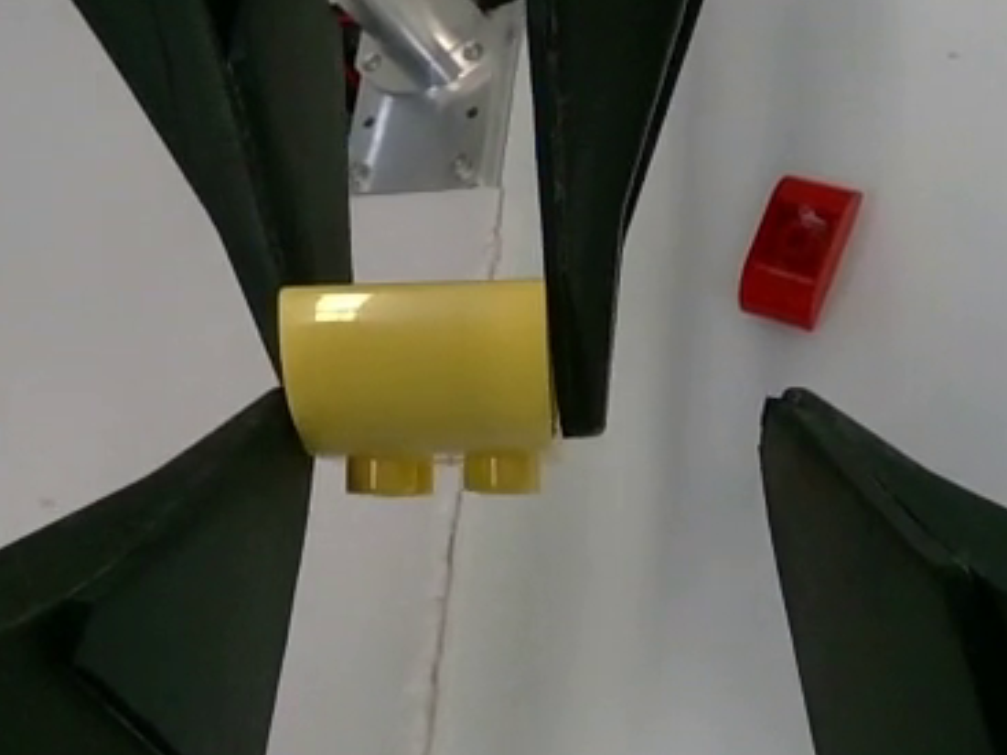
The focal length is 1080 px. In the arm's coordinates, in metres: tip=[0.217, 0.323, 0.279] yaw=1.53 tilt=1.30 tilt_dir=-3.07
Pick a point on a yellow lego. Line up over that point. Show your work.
Yellow lego: pixel (418, 372)
Where the gripper would land: (534, 417)
Offset right in the picture ≈ -0.005 m
Offset up in the picture ≈ -0.001 m
Picture right, in the arm's axes = (cos(yaw), sin(yaw)) = (cos(1.53), sin(1.53)) = (0.041, 0.999)
Picture up, in the arm's axes = (-sin(yaw), cos(yaw)) = (-0.999, 0.041)
Move = offset right × picture right + offset up × picture up = -0.005 × (0.041, 0.999) + (-0.001) × (-0.999, 0.041) = (0.001, -0.005) m
Target = tip + move = (0.217, 0.323) + (0.001, -0.005) = (0.218, 0.318) m
Distance to move = √(0.001² + (-0.005)²) = 0.005 m
Already lined up (within 0.02 m)? 0.005 < 0.02, so yes
